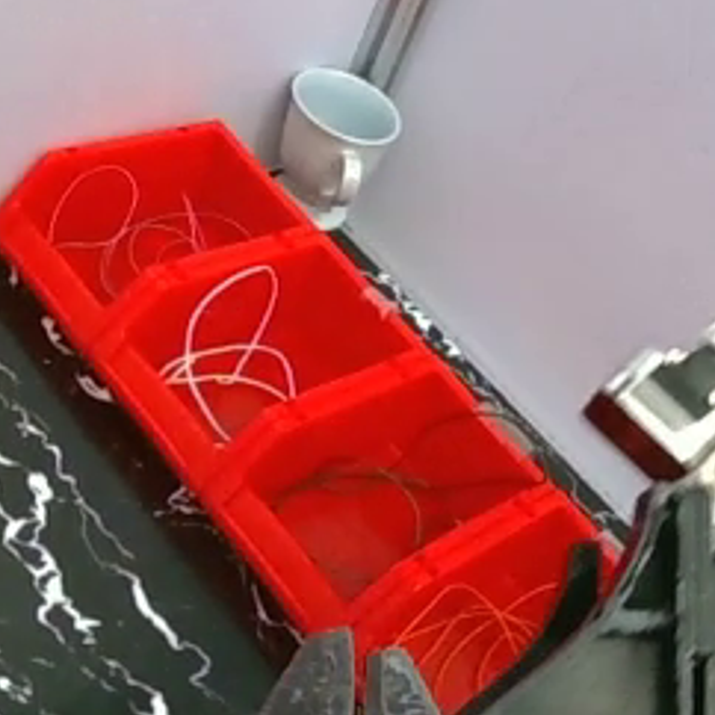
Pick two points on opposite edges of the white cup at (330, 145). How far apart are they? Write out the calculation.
Actual size ≈ 7.4 cm
Edge pixels: (286, 116), (370, 171)
Size in the image = √((370 - 286)² + (171 - 116)²) = 100 px
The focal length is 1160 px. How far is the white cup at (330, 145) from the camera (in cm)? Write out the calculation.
Distance from the camera = focal length × actual size / size in the image = 1160 × 7.4 / 100 = 85.8 cm
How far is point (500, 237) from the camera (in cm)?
89.3
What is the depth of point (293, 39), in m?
0.83
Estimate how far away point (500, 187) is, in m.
0.88
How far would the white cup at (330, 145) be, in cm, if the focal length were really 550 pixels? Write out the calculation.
Distance from the camera = focal length × actual size / size in the image = 550 × 7.4 / 100 = 40.7 cm
